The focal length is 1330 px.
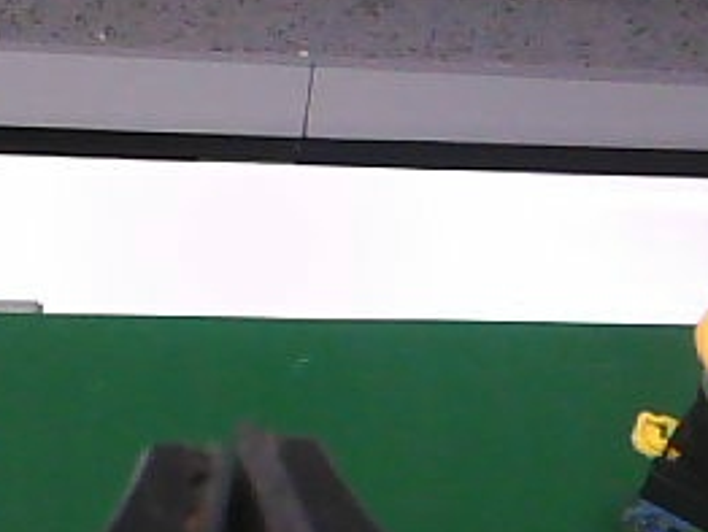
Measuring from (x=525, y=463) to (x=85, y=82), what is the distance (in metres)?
0.28

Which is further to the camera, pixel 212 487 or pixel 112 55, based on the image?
pixel 112 55

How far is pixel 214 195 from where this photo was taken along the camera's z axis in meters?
0.57

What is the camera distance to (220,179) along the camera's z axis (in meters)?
0.58

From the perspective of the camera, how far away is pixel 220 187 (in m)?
0.57

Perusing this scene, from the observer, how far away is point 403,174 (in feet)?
1.95

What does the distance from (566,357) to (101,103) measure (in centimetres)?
25.7

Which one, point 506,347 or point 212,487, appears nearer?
point 212,487

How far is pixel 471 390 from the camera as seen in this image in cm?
39.3

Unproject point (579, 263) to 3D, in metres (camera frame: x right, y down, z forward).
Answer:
(0.092, -0.001, 0.562)

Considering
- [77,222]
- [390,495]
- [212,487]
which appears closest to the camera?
[212,487]

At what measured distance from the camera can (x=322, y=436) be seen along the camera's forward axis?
370 millimetres

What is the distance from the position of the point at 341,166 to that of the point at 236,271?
93 mm

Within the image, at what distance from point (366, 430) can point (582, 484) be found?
0.195 feet

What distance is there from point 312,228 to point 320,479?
45.8 centimetres

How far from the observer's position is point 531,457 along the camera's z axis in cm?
37.5

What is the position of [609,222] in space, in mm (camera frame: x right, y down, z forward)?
(109, -19, 585)

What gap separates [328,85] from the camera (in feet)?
1.89

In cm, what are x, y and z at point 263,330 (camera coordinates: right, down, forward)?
(-2.7, 2.0, 40.0)

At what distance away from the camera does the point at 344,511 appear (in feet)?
0.32

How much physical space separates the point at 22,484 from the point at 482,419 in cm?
13.0

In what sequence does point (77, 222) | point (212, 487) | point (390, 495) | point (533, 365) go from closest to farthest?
point (212, 487), point (390, 495), point (533, 365), point (77, 222)

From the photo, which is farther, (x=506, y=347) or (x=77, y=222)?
(x=77, y=222)
